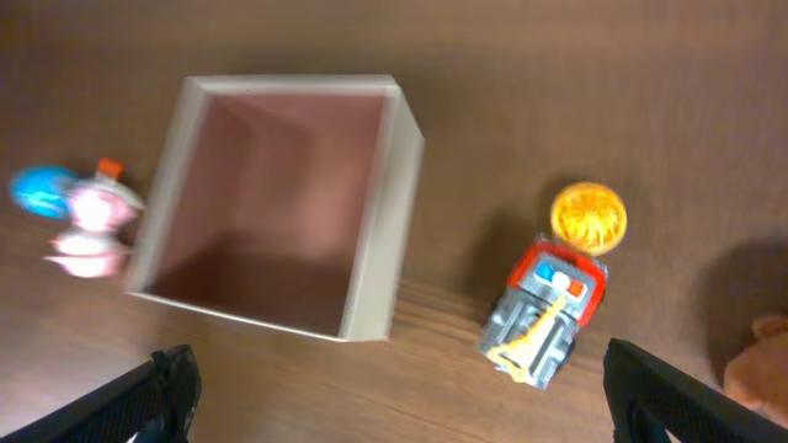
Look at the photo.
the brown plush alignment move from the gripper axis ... right by 9.0 inches, down by 4.6 inches
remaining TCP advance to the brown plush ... 4.6 inches
